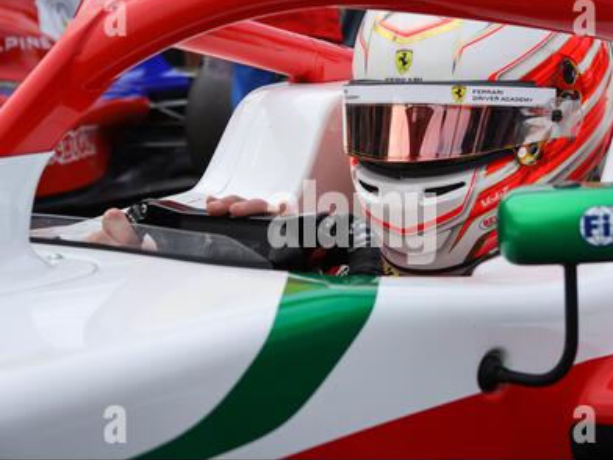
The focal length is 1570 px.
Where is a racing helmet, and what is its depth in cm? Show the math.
Pixel: (466, 127)
Edge pixels: (357, 196), (607, 43)
Span in pixels = √((607 − 357)² + (196 − 43)²) = 293 px
Physical span ≈ 31.8 cm
Depth = focal length × physical span ÷ span in pixels = 1570 × 31.8 ÷ 293 = 170.4 cm
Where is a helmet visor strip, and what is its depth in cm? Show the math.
Pixel: (451, 121)
Edge pixels: (344, 124), (579, 115)
Span in pixels = √((579 − 344)² + (124 − 115)²) = 235 px
Physical span ≈ 25.1 cm
Depth = focal length × physical span ÷ span in pixels = 1570 × 25.1 ÷ 235 = 167.7 cm
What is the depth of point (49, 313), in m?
1.294
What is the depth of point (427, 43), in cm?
172.0
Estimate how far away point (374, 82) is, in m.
1.737
